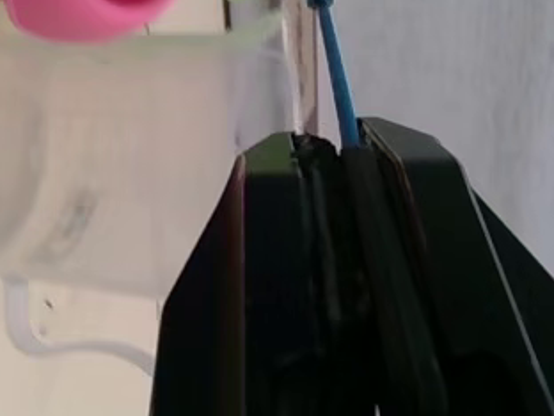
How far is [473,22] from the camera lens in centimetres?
64.5

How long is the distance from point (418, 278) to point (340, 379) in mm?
11

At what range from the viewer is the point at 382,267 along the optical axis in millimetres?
64

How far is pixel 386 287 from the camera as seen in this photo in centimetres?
6.3

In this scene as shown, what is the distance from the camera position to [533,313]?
6.3cm

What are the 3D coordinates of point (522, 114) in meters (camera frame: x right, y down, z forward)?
(0.234, -0.089, 0.667)

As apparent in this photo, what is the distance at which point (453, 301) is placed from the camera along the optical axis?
0.062 m

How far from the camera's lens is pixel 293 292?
63 millimetres

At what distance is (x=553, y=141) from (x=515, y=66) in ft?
0.268

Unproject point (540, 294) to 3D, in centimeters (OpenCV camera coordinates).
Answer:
(2.4, 0.8, 6.5)

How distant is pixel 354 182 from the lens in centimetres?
7.3

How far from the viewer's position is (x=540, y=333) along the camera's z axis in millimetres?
62

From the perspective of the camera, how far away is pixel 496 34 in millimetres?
643

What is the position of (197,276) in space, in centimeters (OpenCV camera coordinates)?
(-0.8, 0.6, 6.7)

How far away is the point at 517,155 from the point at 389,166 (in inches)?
25.76
